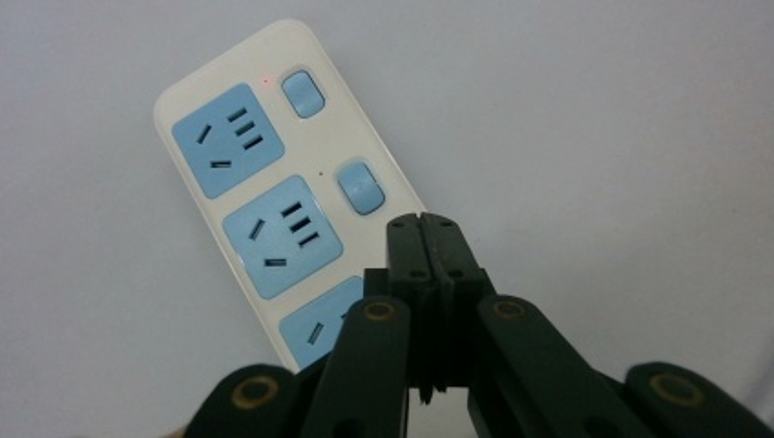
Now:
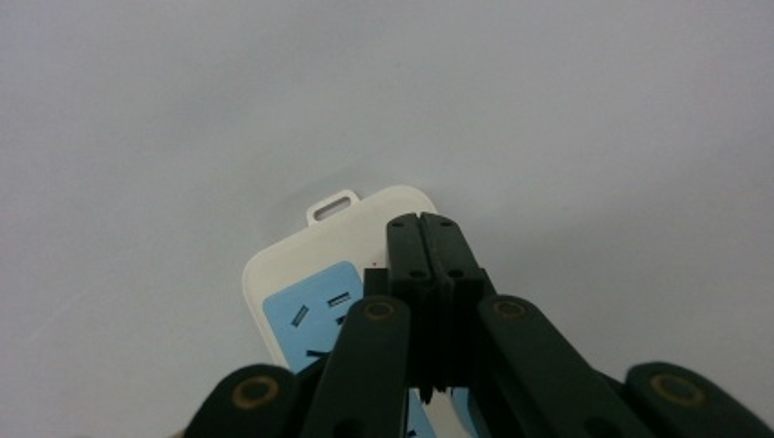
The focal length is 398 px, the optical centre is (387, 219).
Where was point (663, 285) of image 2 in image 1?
[524, 105]
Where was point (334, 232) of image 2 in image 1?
[232, 62]
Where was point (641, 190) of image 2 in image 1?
[495, 33]
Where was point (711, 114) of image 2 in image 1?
out of view
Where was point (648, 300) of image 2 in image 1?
[514, 119]
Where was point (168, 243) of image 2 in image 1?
[96, 127]
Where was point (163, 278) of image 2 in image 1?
[91, 158]
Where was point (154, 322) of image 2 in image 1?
[81, 199]
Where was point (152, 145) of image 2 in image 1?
[81, 46]
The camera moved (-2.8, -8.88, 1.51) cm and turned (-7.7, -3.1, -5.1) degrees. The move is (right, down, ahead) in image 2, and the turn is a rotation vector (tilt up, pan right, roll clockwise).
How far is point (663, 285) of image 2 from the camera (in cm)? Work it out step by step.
Same point in image 1: (524, 105)
Lens distortion: small
Without the rotation = (524, 105) rotated by (7.7, 3.1, 5.1) degrees = (569, 56)
Shift in y = 56 - 285 = -229 px
Pixels from centre = 56 - 219 = -163 px
Depth = (focal length * move down - pixels from centre * move ahead) / shift = (398 * (-8.88) - (-163) * 1.51) / (-229) = (-3534.24 - (-246.13)) / (-229) = -3288.11 / (-229) = 14.4 cm
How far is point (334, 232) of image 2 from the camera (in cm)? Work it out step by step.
Same point in image 1: (232, 62)
Lens distortion: small
Without the rotation = (232, 62) rotated by (7.7, 3.1, 5.1) degrees = (264, -13)
Shift in y = -13 - 232 = -245 px
Pixels from centre = -13 - 219 = -232 px
Depth = (focal length * move down - pixels from centre * move ahead) / shift = (398 * (-8.88) - (-232) * 1.51) / (-245) = (-3534.24 - (-350.32)) / (-245) = -3183.92 / (-245) = 13.0 cm
